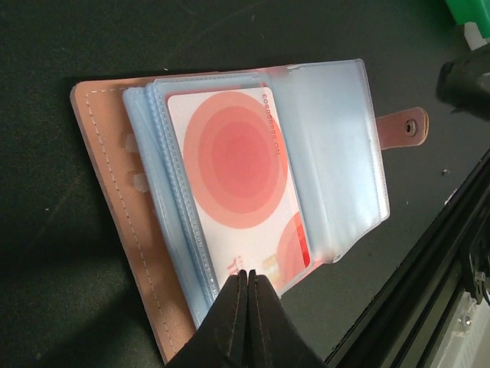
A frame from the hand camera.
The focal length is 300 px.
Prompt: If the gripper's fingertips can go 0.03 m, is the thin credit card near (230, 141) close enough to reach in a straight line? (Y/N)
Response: N

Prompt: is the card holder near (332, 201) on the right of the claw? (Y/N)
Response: Y

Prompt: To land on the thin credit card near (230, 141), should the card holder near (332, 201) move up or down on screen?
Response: up

